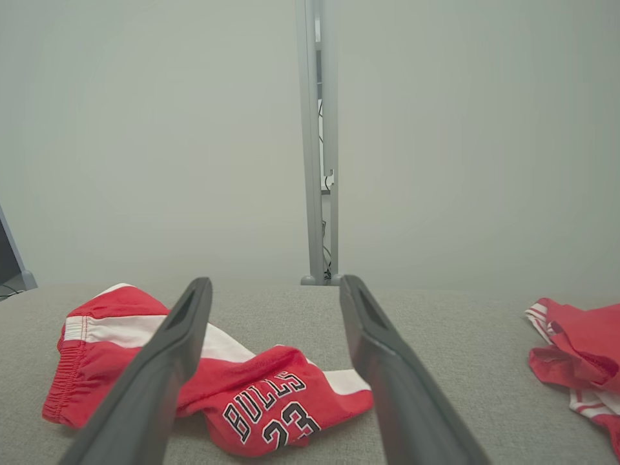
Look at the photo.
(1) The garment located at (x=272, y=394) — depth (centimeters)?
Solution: 21.2
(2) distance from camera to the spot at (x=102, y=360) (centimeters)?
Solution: 22.4
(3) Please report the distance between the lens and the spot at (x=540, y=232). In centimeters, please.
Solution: 70.8
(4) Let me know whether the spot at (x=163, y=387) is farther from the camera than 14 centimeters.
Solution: No.
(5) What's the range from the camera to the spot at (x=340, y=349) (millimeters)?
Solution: 324
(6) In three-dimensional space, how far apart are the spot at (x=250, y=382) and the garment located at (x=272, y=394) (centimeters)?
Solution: 2.1
